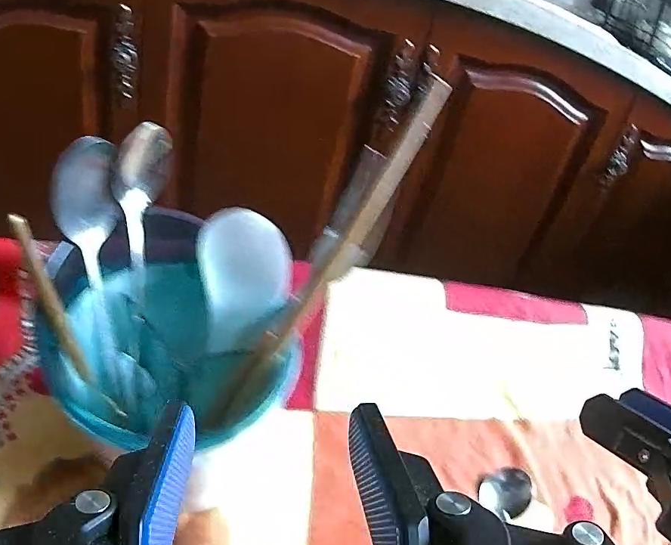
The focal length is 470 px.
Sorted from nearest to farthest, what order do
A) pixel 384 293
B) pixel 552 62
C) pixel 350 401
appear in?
pixel 350 401 → pixel 384 293 → pixel 552 62

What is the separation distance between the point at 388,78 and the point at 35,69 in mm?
530

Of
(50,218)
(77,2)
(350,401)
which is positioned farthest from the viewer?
(50,218)

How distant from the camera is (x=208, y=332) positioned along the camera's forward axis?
231 mm

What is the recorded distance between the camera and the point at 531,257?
883 millimetres

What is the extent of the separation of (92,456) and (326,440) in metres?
0.157

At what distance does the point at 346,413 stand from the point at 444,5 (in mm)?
550

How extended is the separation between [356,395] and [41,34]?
0.648 m

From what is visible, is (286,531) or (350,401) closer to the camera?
(286,531)

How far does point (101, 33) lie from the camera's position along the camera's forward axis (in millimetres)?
538

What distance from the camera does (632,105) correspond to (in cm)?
66.3

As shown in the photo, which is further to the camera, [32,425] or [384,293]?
[384,293]

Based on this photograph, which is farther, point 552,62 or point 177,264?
point 552,62

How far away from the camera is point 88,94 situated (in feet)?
1.955

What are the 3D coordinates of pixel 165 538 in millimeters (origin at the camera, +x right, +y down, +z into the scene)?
(-32, 52, 75)

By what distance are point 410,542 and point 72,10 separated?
0.710m

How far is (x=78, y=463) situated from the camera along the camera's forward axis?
24.4 cm

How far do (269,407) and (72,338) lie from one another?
9.3 centimetres

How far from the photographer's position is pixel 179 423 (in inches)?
4.08

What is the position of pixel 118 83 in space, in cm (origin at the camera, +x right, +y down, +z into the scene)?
(-30.8, -28.5, 59.2)

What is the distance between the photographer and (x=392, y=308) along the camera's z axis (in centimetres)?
35.1

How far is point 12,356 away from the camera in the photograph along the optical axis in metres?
0.286

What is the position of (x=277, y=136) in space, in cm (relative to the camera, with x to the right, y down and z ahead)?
(-8.4, -20.8, 68.7)
